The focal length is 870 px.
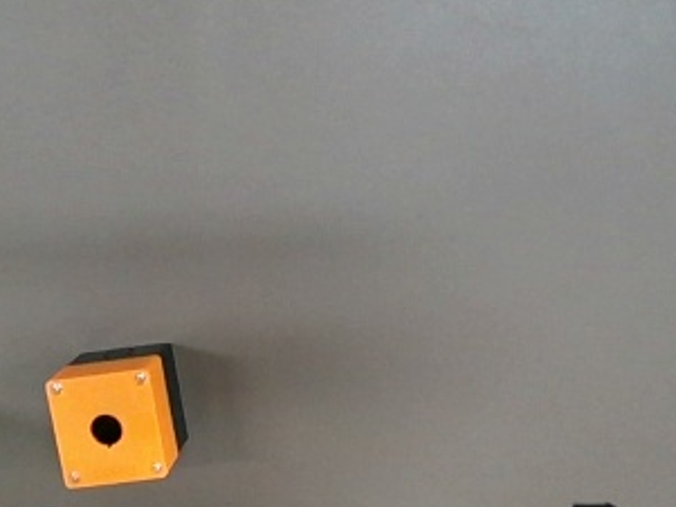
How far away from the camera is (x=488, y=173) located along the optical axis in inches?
23.94

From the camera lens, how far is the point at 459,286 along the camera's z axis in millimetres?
625

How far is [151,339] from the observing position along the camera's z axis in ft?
2.126

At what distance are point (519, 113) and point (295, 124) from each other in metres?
0.157

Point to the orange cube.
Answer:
[115, 425]

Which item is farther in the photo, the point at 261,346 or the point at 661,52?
the point at 261,346

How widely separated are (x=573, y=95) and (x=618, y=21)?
5.9cm

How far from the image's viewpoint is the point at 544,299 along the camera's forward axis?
62.2cm

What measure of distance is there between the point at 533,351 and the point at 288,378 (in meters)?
0.180

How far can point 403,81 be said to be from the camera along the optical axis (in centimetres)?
60.0

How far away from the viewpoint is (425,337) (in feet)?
2.080

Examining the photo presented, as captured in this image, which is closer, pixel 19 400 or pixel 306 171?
pixel 306 171

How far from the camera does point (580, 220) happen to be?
61.0 cm

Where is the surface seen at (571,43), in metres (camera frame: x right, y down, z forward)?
(0.162, -0.145, 0.587)

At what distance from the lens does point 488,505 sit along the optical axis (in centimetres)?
65.6

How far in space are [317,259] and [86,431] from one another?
195 millimetres

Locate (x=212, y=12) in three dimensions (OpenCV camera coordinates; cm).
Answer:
(-8.7, -16.8, 60.0)
